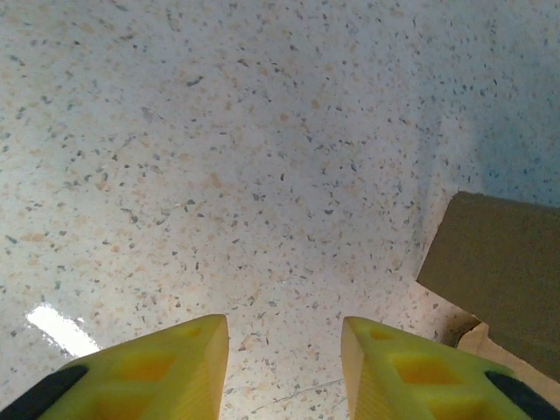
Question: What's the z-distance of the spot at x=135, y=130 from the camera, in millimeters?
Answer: 146 mm

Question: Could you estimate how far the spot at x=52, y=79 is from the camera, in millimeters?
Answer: 138 mm

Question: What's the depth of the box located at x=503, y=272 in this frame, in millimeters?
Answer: 134 mm

